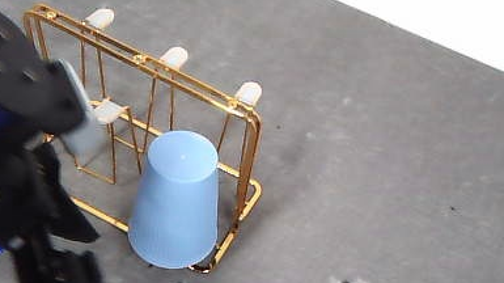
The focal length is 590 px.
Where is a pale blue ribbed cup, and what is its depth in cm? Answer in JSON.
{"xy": [174, 211], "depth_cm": 47.0}
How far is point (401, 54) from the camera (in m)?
0.82
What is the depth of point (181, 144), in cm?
47.0
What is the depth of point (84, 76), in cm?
68.2
